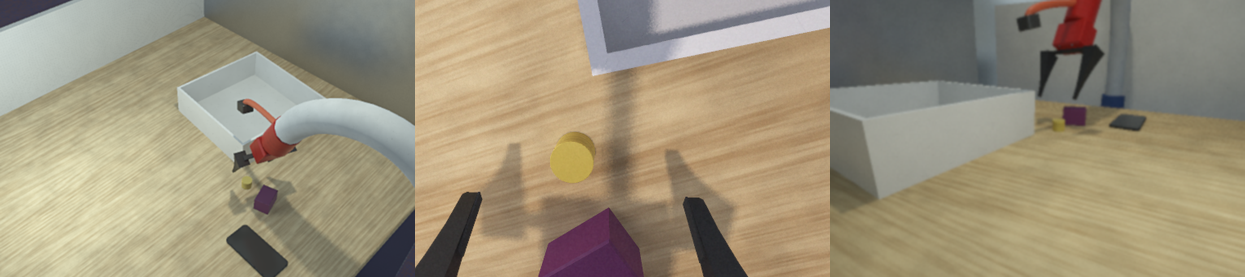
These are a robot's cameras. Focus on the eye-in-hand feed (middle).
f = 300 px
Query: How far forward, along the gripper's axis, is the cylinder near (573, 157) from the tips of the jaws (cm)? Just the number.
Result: 4.3
